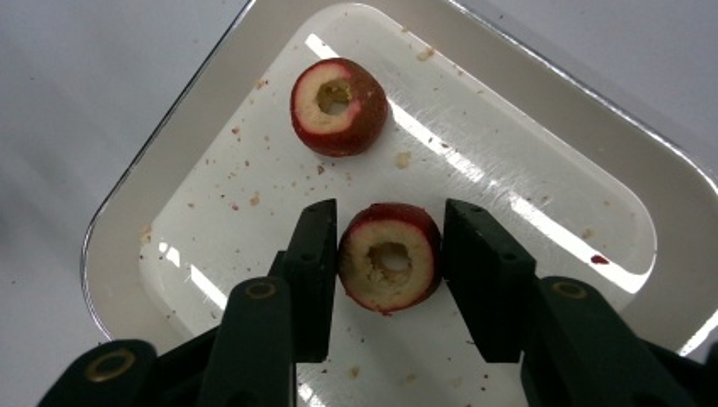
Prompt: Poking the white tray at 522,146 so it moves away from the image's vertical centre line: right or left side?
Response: Left

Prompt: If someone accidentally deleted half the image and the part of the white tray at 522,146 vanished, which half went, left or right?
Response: Right

